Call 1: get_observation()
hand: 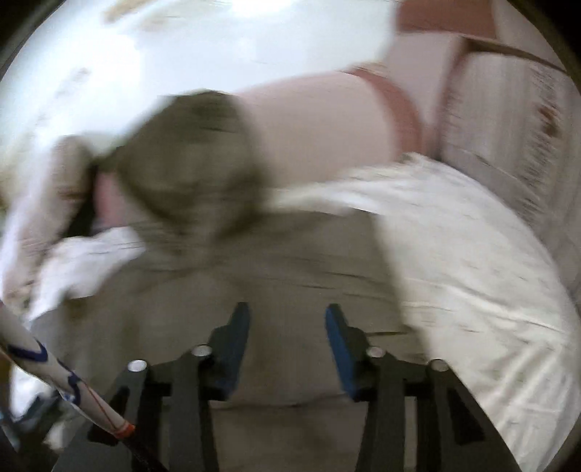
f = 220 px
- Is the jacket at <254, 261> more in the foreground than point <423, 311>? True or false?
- False.
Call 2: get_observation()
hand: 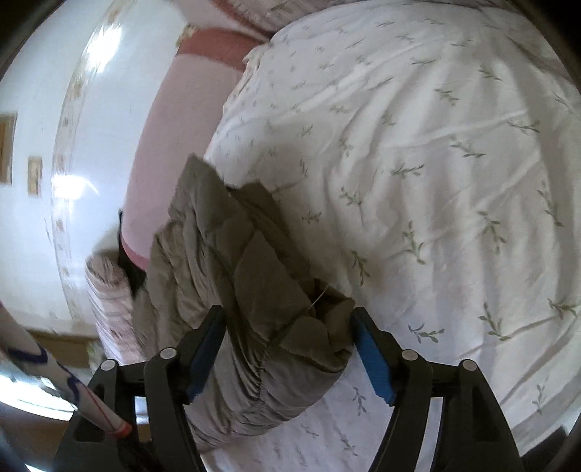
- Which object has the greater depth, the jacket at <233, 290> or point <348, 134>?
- Point <348, 134>.
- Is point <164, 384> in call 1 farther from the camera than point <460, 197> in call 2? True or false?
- False.
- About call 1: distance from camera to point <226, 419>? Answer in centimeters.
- 16.9 cm.
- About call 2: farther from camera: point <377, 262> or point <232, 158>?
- Point <232, 158>.
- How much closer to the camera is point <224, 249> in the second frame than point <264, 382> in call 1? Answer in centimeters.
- 3.4 cm.
